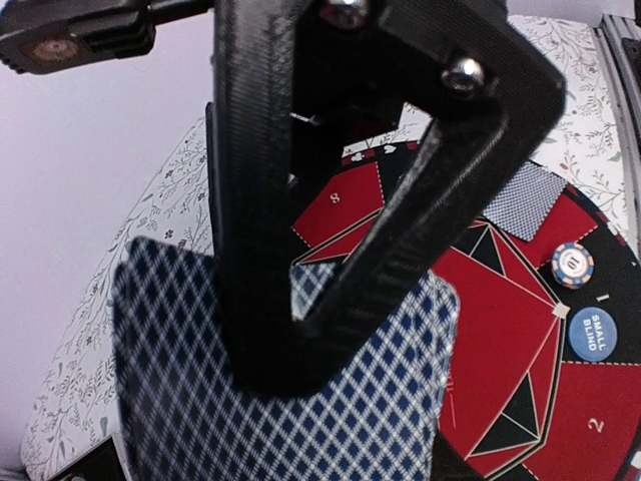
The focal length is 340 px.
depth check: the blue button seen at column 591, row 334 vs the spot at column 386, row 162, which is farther spot at column 386, row 162
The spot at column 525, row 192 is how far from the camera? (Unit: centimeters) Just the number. 30.3
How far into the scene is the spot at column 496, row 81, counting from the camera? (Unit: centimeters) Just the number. 4.4
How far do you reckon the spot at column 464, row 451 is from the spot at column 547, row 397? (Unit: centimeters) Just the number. 7.9
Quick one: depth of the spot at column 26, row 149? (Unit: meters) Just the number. 0.364
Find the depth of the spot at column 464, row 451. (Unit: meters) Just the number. 0.214
